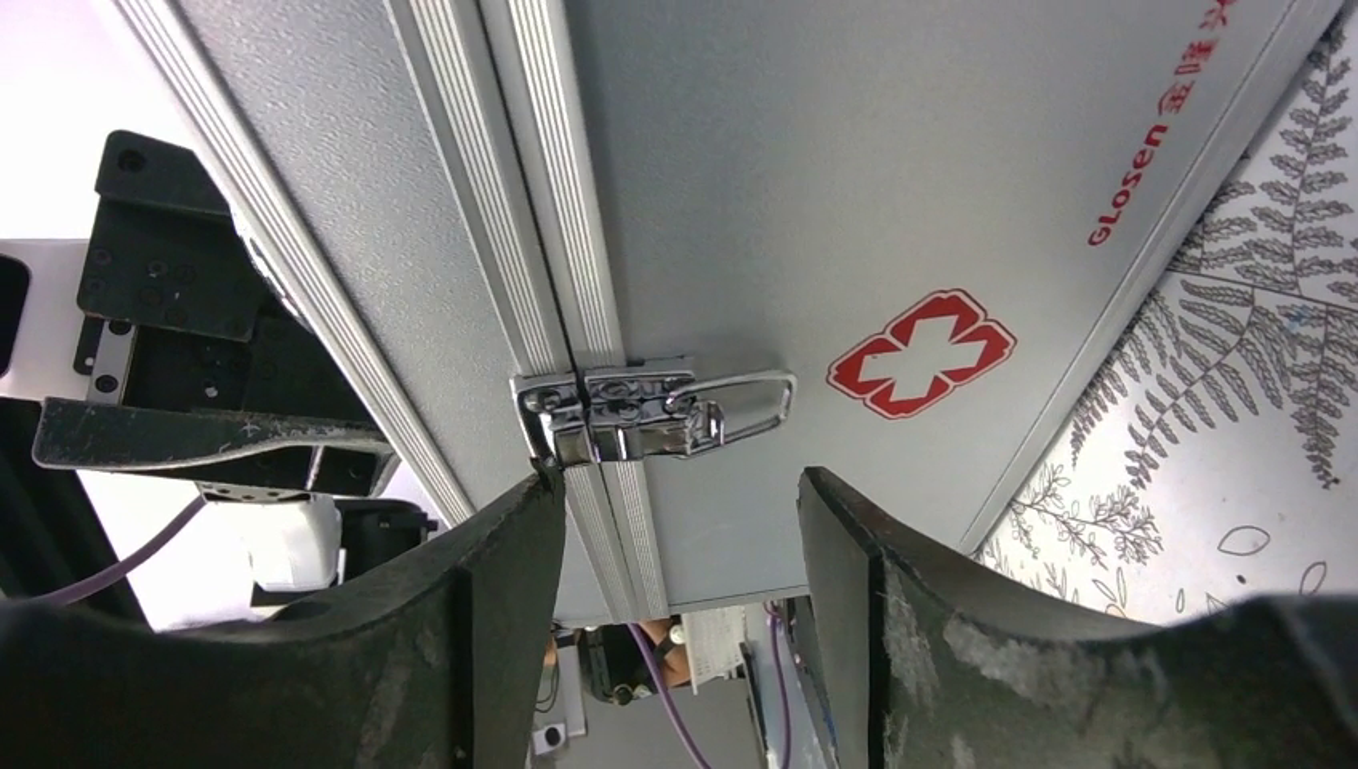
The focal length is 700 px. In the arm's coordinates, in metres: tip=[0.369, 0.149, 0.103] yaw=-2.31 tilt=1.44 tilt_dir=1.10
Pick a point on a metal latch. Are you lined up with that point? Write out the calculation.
Metal latch: at (647, 412)
Where the gripper would land if lowered straight down: (1133, 417)
Offset right in the image ≈ -0.009 m
Offset up in the image ≈ 0.017 m
Image right, in the arm's axes = (cos(yaw), sin(yaw)) = (cos(-2.31), sin(-2.31)) = (-0.674, -0.739)
Image up, in the arm's axes = (-sin(yaw), cos(yaw)) = (0.739, -0.674)
Move = offset right × image right + offset up × image up = -0.009 × (-0.674, -0.739) + 0.017 × (0.739, -0.674) = (0.019, -0.005) m
Goal = tip + move = (0.369, 0.149) + (0.019, -0.005) = (0.388, 0.144) m
Length of the move = √(0.019² + (-0.005)²) = 0.01965 m
Lined up (within 0.02 m)? 0.01965 < 0.02, so yes
